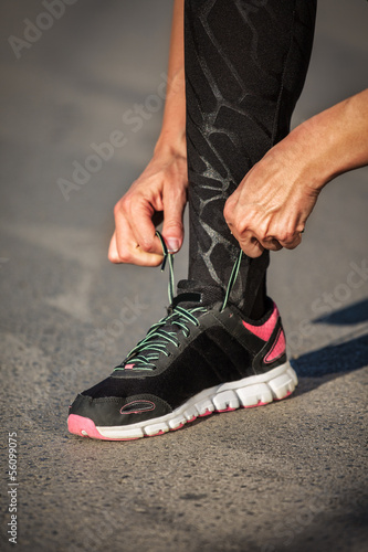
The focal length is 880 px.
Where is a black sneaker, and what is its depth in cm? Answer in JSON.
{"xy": [189, 368], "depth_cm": 93.6}
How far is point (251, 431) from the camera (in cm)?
92.0
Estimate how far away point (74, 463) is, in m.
0.850
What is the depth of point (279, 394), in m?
0.999
